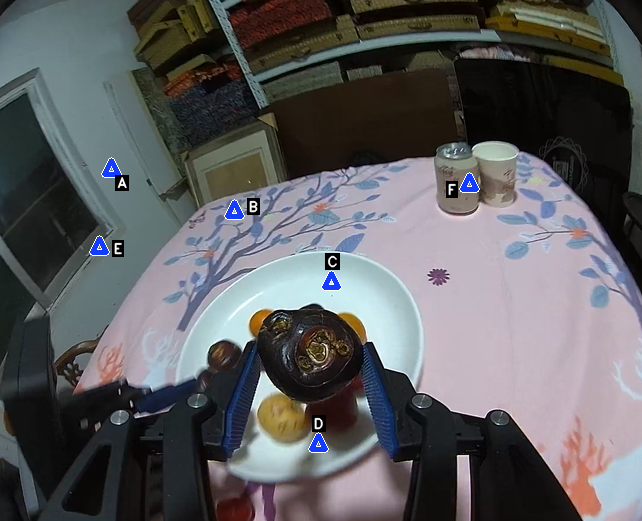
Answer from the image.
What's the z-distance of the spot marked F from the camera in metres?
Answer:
0.325 m.
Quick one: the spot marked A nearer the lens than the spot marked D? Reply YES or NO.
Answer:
NO.
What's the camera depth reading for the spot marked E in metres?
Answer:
1.078 m.
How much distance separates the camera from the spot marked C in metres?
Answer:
0.321 m.
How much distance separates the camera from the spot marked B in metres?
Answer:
0.612 m.
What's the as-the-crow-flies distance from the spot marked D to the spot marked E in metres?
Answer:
1.480 m.
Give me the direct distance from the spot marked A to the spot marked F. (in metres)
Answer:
1.551 m.
